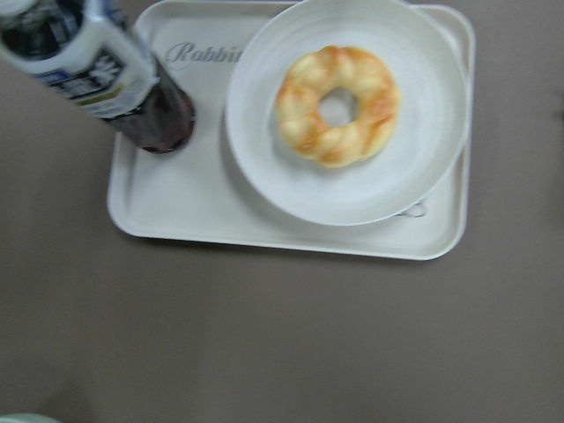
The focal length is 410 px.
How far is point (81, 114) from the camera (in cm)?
38.3
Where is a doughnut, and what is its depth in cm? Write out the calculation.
Pixel: (353, 70)
Opposite edges: (283, 81), (394, 130)
Size in pixels = √((394 − 283)² + (130 − 81)²) = 121 px
Real size ≈ 10.0 cm
Distance from the camera = focal length × real size ÷ size in pixels = 410 × 10.0 ÷ 121 = 33.9 cm
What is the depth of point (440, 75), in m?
0.348
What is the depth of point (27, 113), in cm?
38.8
